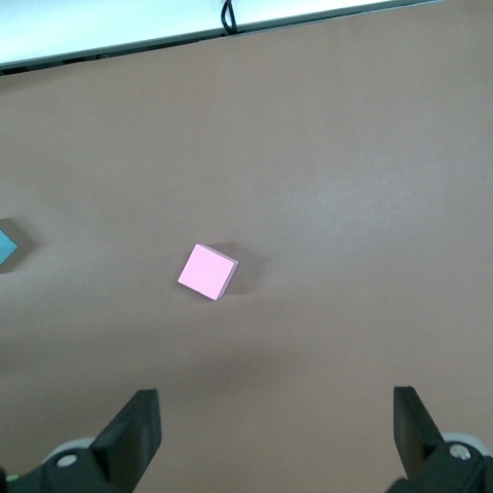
(1) Locate the loose pink cube with one point. Return JSON.
Solution: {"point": [207, 271]}
